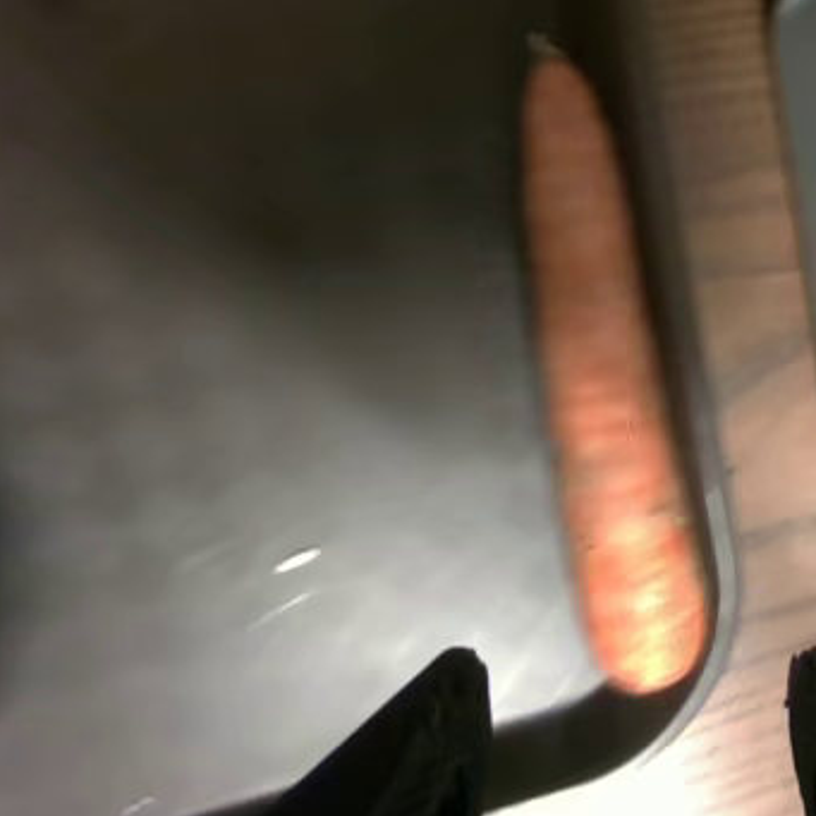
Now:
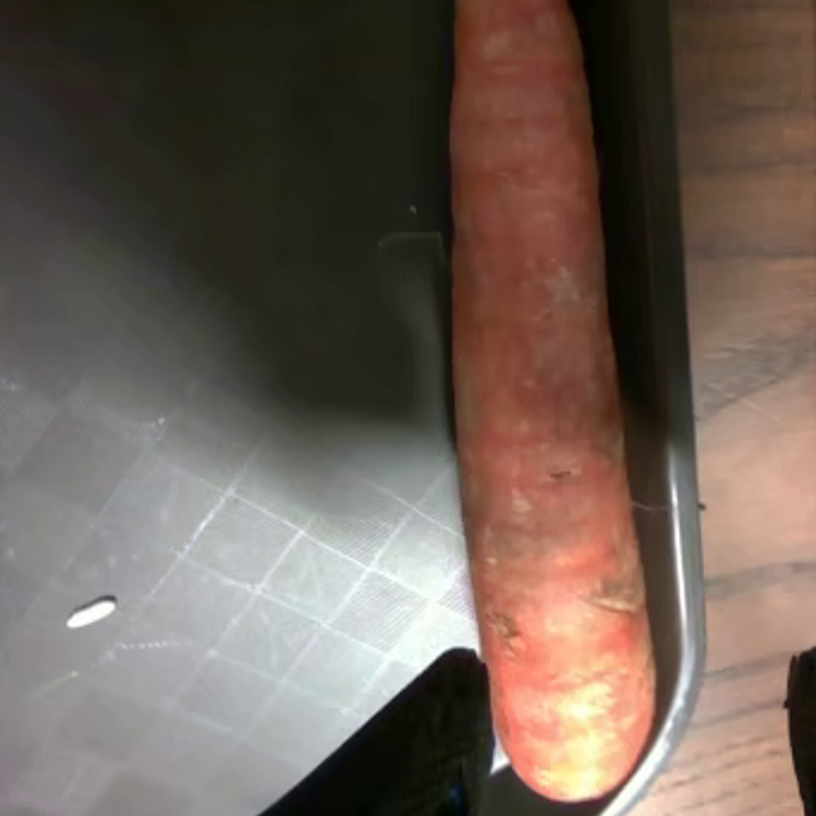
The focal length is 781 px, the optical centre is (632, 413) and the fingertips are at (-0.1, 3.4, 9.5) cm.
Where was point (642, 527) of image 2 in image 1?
[684, 464]
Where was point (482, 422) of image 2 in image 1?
[560, 392]
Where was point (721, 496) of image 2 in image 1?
[747, 461]
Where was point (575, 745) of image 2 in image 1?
[643, 634]
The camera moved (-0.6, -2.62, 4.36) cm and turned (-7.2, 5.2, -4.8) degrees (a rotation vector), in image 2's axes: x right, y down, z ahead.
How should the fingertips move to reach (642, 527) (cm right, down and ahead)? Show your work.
Same point in image 1: (684, 464)
Lens distortion: small
With the camera's turn undone = (684, 464) rotated by (7.2, -5.2, 4.8) degrees = (613, 367)
Disparity in y = 367 - 527 = -160 px
Pixels from centre = 367 - 413 = -46 px
Depth = (focal length · move down - pixels from centre · move ahead) / disparity = (781 · (-2.62) - (-46) · 4.36) / (-160) = (-2046.22 - (-200.56)) / (-160) = -1845.66 / (-160) = 11.5 cm
Right of the camera = (x - centre x) · depth / focal length = (642 - 632) · 11.5 / 781 = 0.1 cm
Down from the camera = (y - centre y) · depth / focal length = (527 - 413) · 11.5 / 781 = 1.7 cm
Offset = (right, down, depth) - fingertips = (0.1, 1.7, 11.5) - (-0.1, 3.4, 9.5) = (0.2, -1.7, 2.0) cm
Between the fingers? no
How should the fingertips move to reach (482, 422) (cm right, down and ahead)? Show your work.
Same point in image 1: (560, 392)
Lens distortion: small
With the camera's turn undone = (560, 392) rotated by (7.2, -5.2, 4.8) degrees = (493, 283)
Disparity in y = 283 - 422 = -139 px
Pixels from centre = 283 - 413 = -130 px
Depth = (focal length · move down - pixels from centre · move ahead) / disparity = (781 · (-2.62) - (-130) · 4.36) / (-139) = (-2046.22 - (-566.8)) / (-139) = -1479.42 / (-139) = 10.6 cm
Right of the camera = (x - centre x) · depth / focal length = (482 - 632) · 10.6 / 781 = -2.0 cm
Down from the camera = (y - centre y) · depth / focal length = (422 - 413) · 10.6 / 781 = 0.1 cm
Offset = (right, down, depth) - fingertips = (-2.0, 0.1, 10.6) - (-0.1, 3.4, 9.5) = (-1.9, -3.3, 1.1) cm
Between the fingers? no
